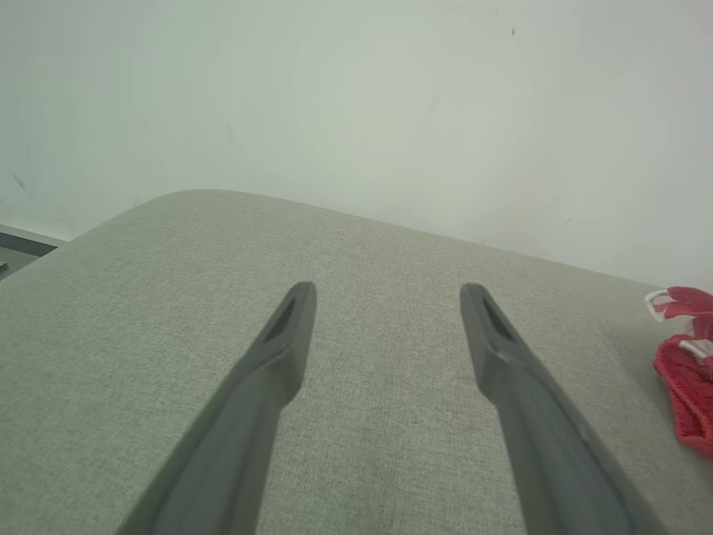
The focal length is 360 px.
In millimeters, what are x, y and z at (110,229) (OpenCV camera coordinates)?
(-250, -39, 377)

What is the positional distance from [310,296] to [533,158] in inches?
22.59

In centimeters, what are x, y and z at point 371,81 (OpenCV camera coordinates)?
(2.4, -28.2, 55.8)

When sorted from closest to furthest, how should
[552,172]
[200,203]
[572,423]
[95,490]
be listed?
[572,423]
[95,490]
[200,203]
[552,172]

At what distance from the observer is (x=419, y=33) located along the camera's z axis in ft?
1.70

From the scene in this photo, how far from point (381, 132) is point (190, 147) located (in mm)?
339

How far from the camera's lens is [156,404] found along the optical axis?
205 mm

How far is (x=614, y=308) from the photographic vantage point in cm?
34.6

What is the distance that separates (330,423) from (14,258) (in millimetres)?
917

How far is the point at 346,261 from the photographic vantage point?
34.9cm

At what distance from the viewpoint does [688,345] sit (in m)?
0.23

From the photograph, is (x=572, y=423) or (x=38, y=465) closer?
(x=572, y=423)

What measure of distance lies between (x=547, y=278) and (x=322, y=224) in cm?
25.7

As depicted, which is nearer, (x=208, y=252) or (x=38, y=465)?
(x=38, y=465)

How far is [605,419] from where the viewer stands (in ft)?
0.74

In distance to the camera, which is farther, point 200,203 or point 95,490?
point 200,203

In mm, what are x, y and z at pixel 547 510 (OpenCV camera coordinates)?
(32, 40, 56)

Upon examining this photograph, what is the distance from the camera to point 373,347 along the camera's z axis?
10.03 inches

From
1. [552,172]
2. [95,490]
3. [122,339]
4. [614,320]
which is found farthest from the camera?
[552,172]

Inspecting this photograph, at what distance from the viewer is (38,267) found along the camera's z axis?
0.31m

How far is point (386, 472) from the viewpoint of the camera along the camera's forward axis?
7.30 inches

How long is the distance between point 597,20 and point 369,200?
1.337ft

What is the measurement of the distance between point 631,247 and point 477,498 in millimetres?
604
